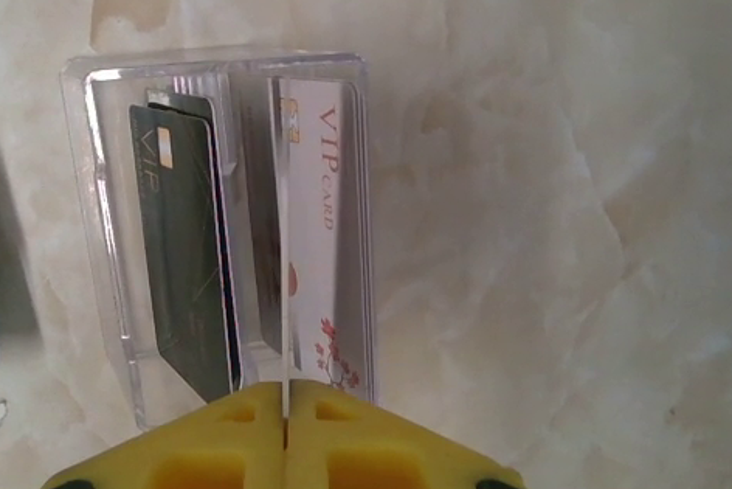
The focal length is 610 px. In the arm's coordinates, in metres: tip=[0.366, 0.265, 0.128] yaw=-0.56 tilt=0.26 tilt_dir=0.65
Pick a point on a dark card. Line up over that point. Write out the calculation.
Dark card: at (183, 255)
Where the gripper would land: (261, 266)
Gap right in the picture ≈ -0.021 m
Gap up in the picture ≈ -0.002 m
Picture right, in the arm's axes = (cos(yaw), sin(yaw)) = (cos(-0.56), sin(-0.56)) = (0.847, -0.531)
Picture up, in the arm's axes = (-sin(yaw), cos(yaw)) = (0.531, 0.847)
Move = gap right * picture right + gap up * picture up = -0.021 * (0.847, -0.531) + (-0.002) * (0.531, 0.847) = (-0.019, 0.009) m
Goal = tip + move = (0.366, 0.265) + (-0.019, 0.009) = (0.347, 0.274) m
Distance to move = sqrt((-0.019)^2 + 0.009^2) = 0.021 m
Lined up already (within 0.02 m)? 0.021 >= 0.02, so no
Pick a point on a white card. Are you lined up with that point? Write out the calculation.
White card: at (323, 239)
Where the gripper would land: (261, 266)
Gap right in the picture ≈ 0.015 m
Gap up in the picture ≈ 0.008 m
Picture right, in the arm's axes = (cos(yaw), sin(yaw)) = (cos(-0.56), sin(-0.56)) = (0.847, -0.531)
Picture up, in the arm's axes = (-sin(yaw), cos(yaw)) = (0.531, 0.847)
Move = gap right * picture right + gap up * picture up = 0.015 * (0.847, -0.531) + 0.008 * (0.531, 0.847) = (0.017, -0.001) m
Goal = tip + move = (0.366, 0.265) + (0.017, -0.001) = (0.383, 0.264) m
Distance to move = sqrt(0.017^2 + (-0.001)^2) = 0.017 m
Lined up (within 0.02 m)? 0.017 < 0.02, so yes
